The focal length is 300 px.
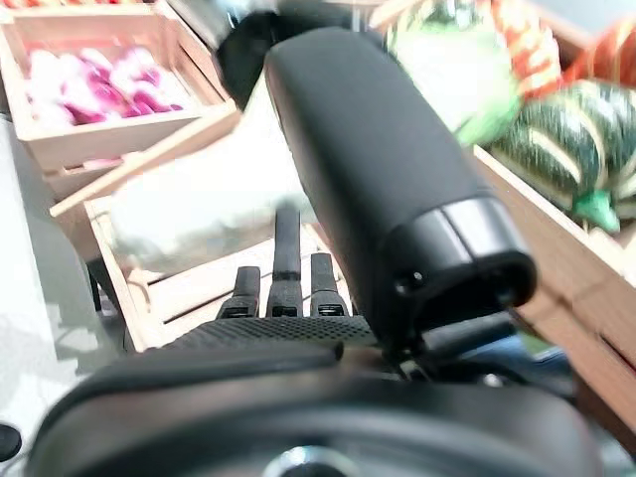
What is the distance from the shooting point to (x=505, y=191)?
249 mm

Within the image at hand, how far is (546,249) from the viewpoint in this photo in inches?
9.41

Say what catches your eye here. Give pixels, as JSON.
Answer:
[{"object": "cabbage", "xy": [199, 208]}]

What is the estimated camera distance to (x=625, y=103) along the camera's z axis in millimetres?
254

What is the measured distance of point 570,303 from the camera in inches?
9.33
